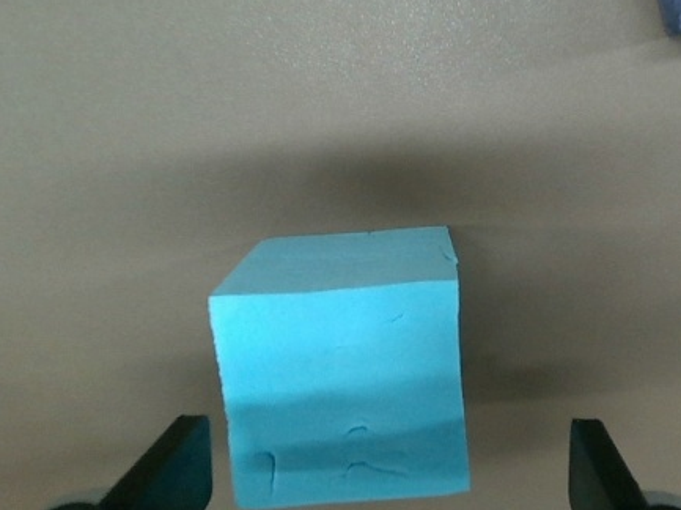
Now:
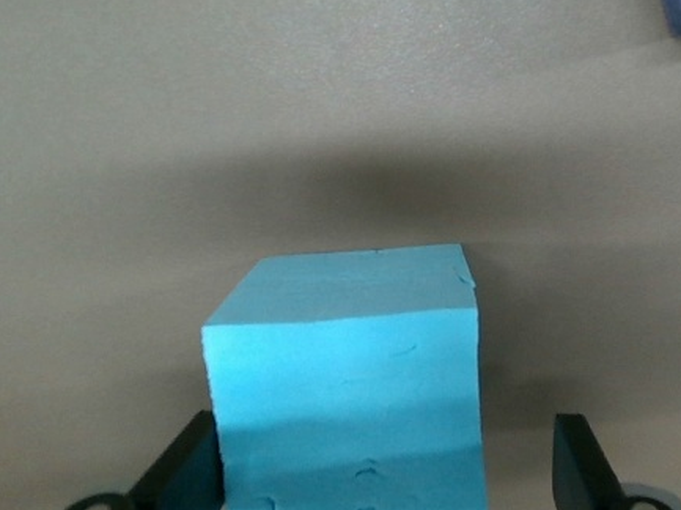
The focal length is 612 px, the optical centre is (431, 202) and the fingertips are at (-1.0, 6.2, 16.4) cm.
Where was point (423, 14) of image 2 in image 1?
[437, 13]
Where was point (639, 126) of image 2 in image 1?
[635, 119]
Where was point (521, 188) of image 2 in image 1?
[521, 176]
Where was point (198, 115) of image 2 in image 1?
[227, 105]
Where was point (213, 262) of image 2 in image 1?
[218, 242]
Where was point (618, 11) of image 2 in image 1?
[618, 12]
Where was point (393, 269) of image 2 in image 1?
[384, 248]
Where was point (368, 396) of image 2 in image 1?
[359, 359]
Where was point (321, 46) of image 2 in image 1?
[342, 41]
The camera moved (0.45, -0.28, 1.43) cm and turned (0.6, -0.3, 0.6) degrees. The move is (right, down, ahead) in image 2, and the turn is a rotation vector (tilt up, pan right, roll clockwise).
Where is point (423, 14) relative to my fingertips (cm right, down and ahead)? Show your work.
In image 1: (437, 13)
Lens distortion: small
Corrected for the turn = (437, 13) rotated by (-0.6, 0.3, -0.6) degrees = (438, 20)
Shift in x = 438 - 423 = 15 px
Pixels from centre = 438 - 431 = 7 px
Depth = (focal length * move right - pixels from centre * move ahead) / shift = (612 * 0.45 - 7 * 1.43) / 15 = (275.4 - 10.01) / 15 = 265.39 / 15 = 17.7 cm
Right of the camera = (x - centre x) * depth / focal length = (423 - 431) * 17.7 / 612 = -0.2 cm
Down from the camera = (y - centre y) * depth / focal length = (14 - 202) * 17.7 / 612 = -5.4 cm
From the fingertips = (right, down, depth) - fingertips = (-0.2, -5.4, 17.7) - (-1.0, 6.2, 16.4) = (0.8, -11.6, 1.3) cm
Would closing now pinch that exact spot? no
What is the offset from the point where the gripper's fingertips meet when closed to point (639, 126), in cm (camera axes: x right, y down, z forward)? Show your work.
In image 1: (635, 119)
Lens distortion: small
Corrected for the turn = (635, 119) rotated by (-0.6, 0.3, -0.6) degrees = (637, 123)
Shift in y = 123 - 126 = -3 px, too small to triangulate
Depth ≈ 18.7 cm
Right of the camera = (x - centre x) * depth / focal length = (639 - 431) * 18.7 / 612 = 6.4 cm
Down from the camera = (y - centre y) * depth / focal length = (126 - 202) * 18.7 / 612 = -2.3 cm
From the fingertips = (right, down, depth) - fingertips = (6.4, -2.3, 18.7) - (-1.0, 6.2, 16.4) = (7.4, -8.5, 2.3) cm
Would closing now pinch that exact spot? no
